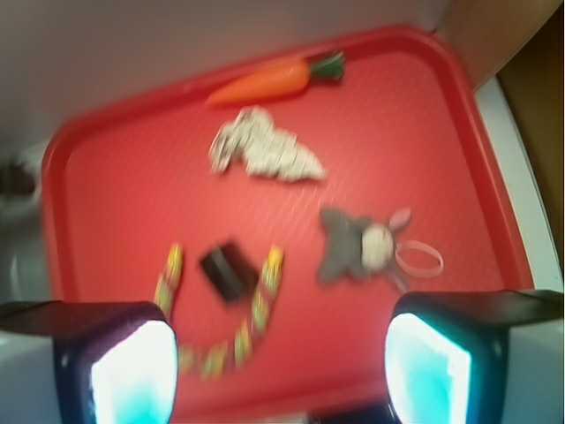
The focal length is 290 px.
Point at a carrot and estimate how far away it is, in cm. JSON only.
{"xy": [285, 79], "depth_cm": 26.4}
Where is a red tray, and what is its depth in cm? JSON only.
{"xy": [397, 134], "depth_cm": 26.0}
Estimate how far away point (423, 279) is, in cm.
24.3
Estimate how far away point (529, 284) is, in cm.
22.1
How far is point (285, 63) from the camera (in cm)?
26.5
